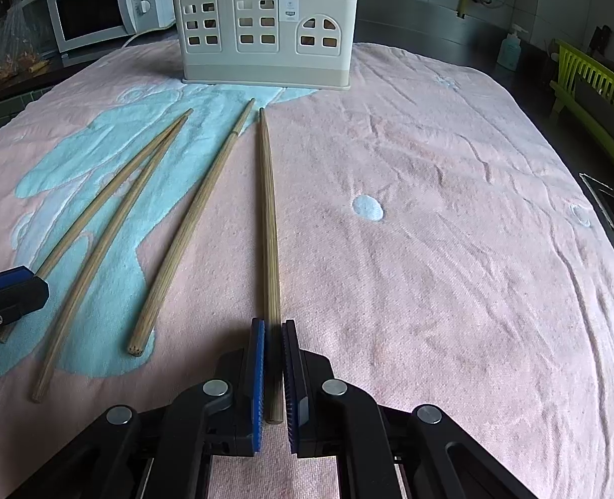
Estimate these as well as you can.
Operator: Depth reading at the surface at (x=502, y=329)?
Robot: 137 millimeters
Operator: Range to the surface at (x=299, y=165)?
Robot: 205 millimeters
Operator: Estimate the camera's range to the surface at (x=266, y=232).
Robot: 163 millimeters
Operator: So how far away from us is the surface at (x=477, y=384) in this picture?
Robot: 118 millimeters
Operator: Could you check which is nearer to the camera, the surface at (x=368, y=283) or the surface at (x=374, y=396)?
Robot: The surface at (x=374, y=396)
